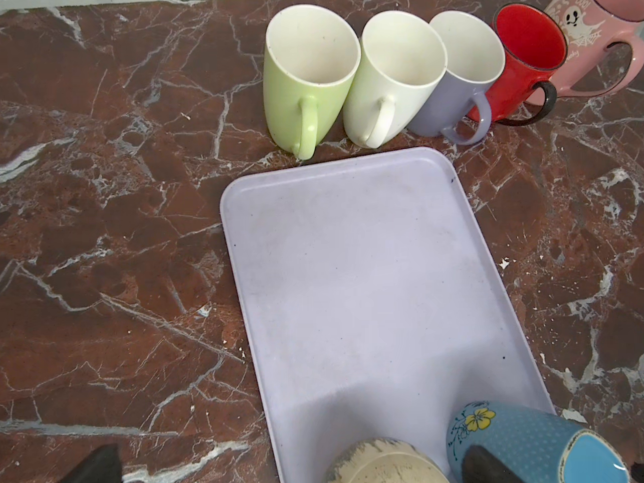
**Question:** If depth is the z coordinate along the optical axis, pointing away from the lens, is the depth of the handle near (546, 86) lower than that of the blue mug near (559, 456)?
**Answer:** no

**Question:** Suppose the robot is aiming for the cream mug near (402, 68) but is positioned above the blue mug near (559, 456) by mistake. To fix this, should it move right or left?
**Answer:** left

**Question:** If this photo were rotated 180 degrees, which would then sit nearer the top edge, the green mug near (312, 47) or the blue mug near (559, 456)?
**Answer:** the blue mug

**Question:** Should the photographer's focus distance for the handle near (546, 86) be set farther or nearer compared with that for the blue mug near (559, 456)?
**Answer:** farther

**Question:** Scanning the image from left to right, is the handle near (546, 86) passed before the green mug near (312, 47)?
**Answer:** no

